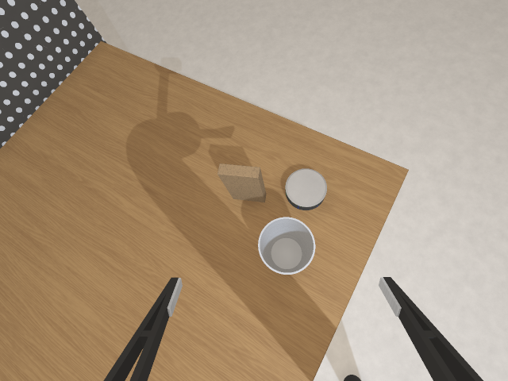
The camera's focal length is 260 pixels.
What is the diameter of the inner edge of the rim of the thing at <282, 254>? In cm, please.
8.3

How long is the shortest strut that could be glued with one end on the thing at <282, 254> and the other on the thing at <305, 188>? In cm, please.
5.8

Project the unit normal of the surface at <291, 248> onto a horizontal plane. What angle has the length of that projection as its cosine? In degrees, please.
90

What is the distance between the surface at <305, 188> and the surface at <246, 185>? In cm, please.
13.2

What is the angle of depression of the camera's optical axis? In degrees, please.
69

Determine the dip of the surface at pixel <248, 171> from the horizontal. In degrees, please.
0

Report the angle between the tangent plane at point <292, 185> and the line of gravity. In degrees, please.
90

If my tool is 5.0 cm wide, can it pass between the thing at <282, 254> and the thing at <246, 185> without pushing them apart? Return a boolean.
True

